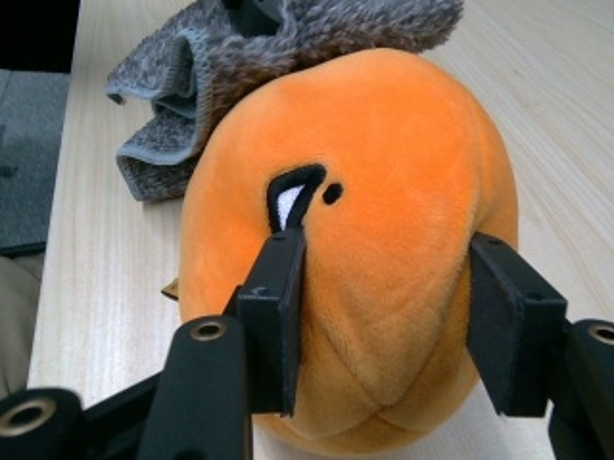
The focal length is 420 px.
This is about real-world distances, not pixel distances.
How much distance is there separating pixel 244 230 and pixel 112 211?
0.156 meters

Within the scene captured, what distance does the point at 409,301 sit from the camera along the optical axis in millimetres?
84

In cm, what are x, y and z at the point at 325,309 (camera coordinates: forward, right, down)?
(8.7, 0.4, 1.7)

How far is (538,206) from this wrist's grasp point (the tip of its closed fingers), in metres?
0.179

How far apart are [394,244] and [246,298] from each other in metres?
0.033

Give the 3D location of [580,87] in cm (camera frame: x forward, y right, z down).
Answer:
(32.8, 22.8, -11.9)

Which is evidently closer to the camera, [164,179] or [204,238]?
[204,238]

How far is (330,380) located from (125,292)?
0.470 feet

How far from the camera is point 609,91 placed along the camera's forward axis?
0.326m

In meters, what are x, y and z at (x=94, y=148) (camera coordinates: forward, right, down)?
(0.264, -0.128, -0.050)

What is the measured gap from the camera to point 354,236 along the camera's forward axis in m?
0.087

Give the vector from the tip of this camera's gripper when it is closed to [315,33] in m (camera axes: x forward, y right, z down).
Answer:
(0.041, -0.015, -0.078)

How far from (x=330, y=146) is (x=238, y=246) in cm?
3.3

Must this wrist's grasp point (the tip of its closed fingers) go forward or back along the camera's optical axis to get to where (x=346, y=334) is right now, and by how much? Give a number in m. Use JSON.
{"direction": "back", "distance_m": 0.026}

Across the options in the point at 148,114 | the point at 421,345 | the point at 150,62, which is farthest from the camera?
the point at 148,114

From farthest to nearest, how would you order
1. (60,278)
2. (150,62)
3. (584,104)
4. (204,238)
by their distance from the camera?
1. (584,104)
2. (60,278)
3. (150,62)
4. (204,238)

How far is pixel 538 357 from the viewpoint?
0.069 m

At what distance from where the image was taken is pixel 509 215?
4.48 inches

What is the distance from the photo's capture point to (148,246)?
0.713 feet

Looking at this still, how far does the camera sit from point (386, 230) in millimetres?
86

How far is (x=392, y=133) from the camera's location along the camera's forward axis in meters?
0.094

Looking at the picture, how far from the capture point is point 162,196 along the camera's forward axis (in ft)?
0.759

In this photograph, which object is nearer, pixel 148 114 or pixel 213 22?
pixel 213 22

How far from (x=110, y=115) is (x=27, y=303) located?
0.132 metres

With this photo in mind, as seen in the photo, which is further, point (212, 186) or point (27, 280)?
point (27, 280)

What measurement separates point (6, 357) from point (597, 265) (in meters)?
0.345

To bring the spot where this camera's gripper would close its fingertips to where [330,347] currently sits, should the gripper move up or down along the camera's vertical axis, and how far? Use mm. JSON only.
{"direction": "down", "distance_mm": 18}
